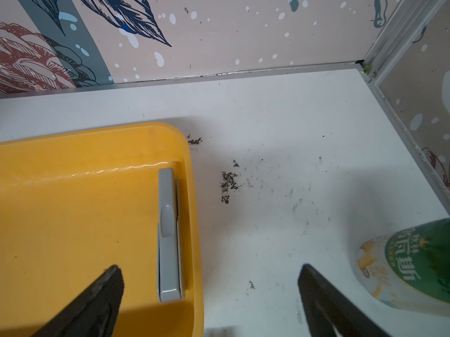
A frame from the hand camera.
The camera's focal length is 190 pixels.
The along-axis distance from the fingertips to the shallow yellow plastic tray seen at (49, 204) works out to 15.7 centimeters.
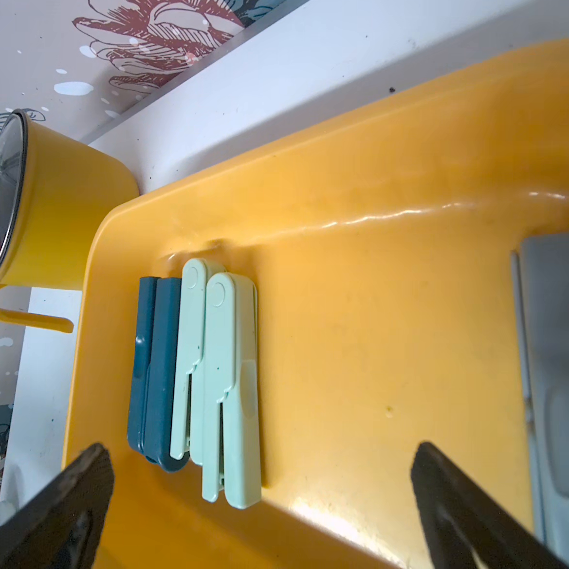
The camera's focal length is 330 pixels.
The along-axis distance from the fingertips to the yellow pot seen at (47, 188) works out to 23.5 centimeters.
